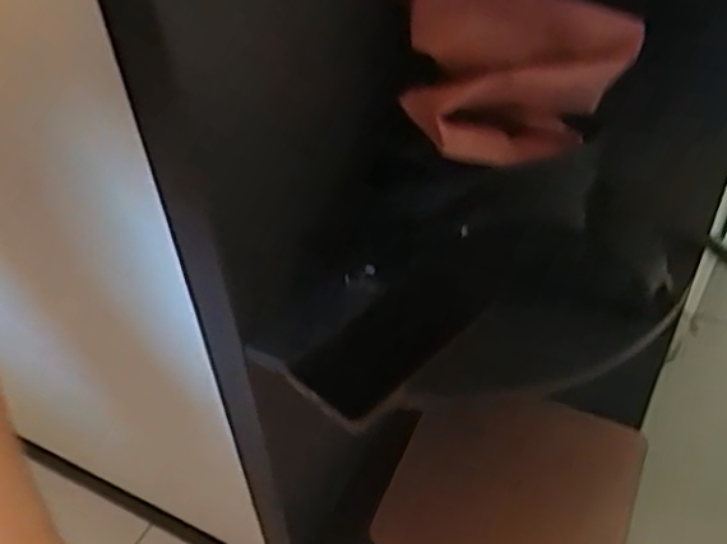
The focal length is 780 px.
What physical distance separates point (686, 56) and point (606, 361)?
335 millimetres

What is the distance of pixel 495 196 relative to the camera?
63.7cm

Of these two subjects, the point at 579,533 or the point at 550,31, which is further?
the point at 579,533

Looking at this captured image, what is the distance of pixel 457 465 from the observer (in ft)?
3.031

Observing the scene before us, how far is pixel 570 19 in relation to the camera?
649 mm

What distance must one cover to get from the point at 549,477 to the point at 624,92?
435mm

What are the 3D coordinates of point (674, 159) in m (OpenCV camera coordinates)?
(0.373, -0.135, 0.933)

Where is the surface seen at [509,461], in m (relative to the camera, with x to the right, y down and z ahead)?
(0.170, 0.221, 0.905)

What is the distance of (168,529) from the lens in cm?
105.3

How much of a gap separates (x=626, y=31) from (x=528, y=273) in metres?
0.216

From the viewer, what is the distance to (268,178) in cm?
69.2

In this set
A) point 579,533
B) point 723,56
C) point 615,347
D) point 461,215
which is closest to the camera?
point 615,347

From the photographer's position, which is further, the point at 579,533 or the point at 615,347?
the point at 579,533

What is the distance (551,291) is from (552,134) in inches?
5.70

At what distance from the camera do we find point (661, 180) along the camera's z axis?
3.188ft

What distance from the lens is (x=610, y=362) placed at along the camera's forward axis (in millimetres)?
589

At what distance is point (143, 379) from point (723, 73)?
0.663m

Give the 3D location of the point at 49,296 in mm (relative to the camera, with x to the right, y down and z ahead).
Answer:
(-316, 24, 784)

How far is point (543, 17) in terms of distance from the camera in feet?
2.137

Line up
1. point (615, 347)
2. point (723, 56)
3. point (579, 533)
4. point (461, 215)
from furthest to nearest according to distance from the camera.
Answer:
point (579, 533)
point (723, 56)
point (461, 215)
point (615, 347)

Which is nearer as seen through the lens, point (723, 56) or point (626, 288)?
point (626, 288)

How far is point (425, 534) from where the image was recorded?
0.938m

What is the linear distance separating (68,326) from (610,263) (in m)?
0.532
